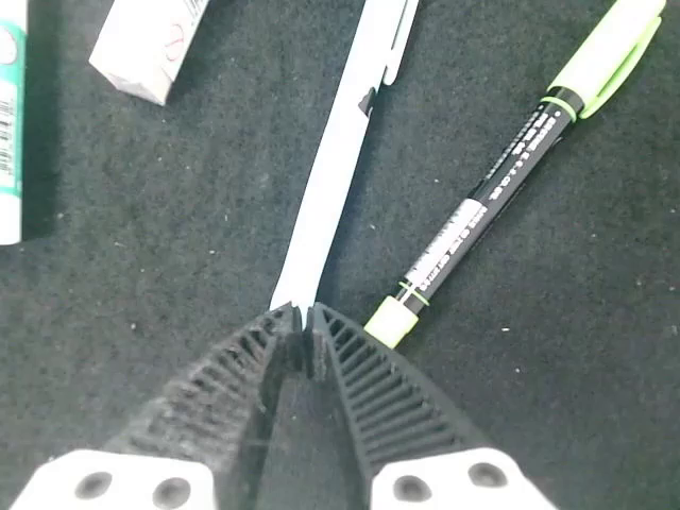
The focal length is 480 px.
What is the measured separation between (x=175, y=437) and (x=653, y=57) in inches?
6.24

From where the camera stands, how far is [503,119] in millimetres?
140

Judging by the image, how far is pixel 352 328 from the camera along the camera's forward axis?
11.3 cm

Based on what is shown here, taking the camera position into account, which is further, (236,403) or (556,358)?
(556,358)

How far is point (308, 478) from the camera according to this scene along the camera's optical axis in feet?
0.456

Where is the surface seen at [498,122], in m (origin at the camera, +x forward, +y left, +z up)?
(0.140, -0.048, 0.036)

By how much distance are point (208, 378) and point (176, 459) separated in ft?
0.064

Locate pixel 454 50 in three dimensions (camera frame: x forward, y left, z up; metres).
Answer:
(0.142, -0.035, 0.058)

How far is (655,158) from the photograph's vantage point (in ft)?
0.451

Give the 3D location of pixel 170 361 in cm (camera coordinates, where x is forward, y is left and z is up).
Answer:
(13.9, 4.7, -3.2)

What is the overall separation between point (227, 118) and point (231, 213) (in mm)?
28

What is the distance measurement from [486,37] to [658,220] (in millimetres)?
71

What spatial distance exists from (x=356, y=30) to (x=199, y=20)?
0.047 m

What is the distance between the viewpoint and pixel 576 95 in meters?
0.130

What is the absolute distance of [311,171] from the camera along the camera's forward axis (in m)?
0.139

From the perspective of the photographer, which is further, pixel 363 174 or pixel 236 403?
pixel 363 174

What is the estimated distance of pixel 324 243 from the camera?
134 mm

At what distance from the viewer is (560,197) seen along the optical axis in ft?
0.453

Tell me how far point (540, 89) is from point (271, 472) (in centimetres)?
13.5

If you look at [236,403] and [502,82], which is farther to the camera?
[502,82]

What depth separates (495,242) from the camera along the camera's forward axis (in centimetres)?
13.8
